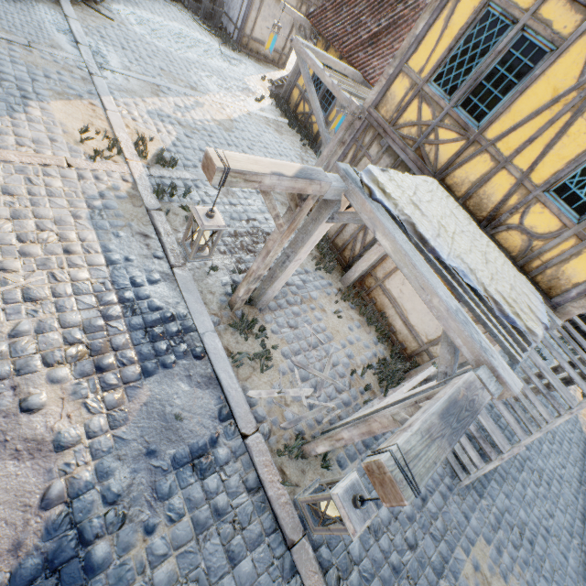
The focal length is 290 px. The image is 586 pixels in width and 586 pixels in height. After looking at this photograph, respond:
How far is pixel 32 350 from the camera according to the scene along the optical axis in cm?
362

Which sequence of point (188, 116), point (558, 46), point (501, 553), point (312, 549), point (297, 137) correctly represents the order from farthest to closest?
1. point (297, 137)
2. point (188, 116)
3. point (501, 553)
4. point (558, 46)
5. point (312, 549)

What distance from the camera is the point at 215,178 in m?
2.57

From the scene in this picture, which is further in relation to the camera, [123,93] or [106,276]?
[123,93]

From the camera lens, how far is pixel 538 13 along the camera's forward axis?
443cm

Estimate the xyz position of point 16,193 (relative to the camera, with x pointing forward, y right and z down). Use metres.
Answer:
(4.64, -4.39, -1.57)

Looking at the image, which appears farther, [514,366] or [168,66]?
[168,66]

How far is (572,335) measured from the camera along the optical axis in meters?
6.62

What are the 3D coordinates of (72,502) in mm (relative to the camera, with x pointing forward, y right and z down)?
(3066, -2305, 2190)

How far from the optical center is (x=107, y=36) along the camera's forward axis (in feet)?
28.9

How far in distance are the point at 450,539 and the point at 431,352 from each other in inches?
130

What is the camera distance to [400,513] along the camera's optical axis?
4.80 meters

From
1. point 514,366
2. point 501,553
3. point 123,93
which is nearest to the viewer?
point 514,366

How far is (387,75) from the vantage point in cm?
627

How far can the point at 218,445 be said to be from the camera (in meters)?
4.04

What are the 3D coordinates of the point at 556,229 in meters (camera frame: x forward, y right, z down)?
(4.67, 4.20, -1.01)

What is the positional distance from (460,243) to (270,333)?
11.3 ft

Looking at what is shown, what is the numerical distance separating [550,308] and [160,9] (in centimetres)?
1709

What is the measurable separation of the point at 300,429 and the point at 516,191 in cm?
539

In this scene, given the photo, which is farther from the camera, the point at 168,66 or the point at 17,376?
the point at 168,66

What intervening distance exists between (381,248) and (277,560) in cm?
565

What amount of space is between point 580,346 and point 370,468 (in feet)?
27.8

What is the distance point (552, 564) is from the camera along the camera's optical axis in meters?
5.77
